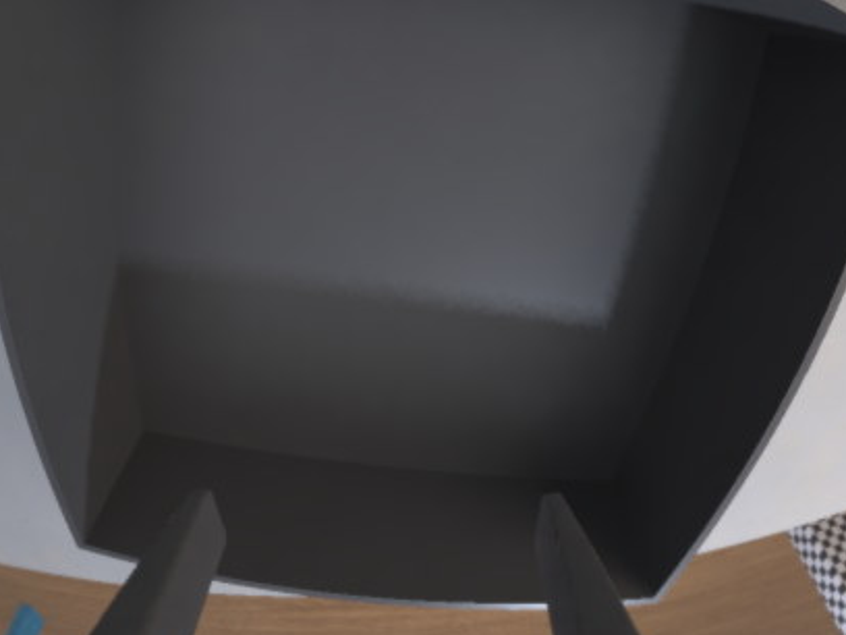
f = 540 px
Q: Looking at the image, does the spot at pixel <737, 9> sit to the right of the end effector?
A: yes
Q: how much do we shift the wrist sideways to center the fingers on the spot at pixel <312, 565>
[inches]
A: left: 1.5 inches
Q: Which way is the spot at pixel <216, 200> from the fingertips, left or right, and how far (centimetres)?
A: left: 7.5 centimetres
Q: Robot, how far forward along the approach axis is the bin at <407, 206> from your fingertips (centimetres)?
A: 13.7 centimetres
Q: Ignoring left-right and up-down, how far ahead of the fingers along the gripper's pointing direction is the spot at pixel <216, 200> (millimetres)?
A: 136 millimetres
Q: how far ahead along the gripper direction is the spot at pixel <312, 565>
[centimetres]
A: 7.6 centimetres
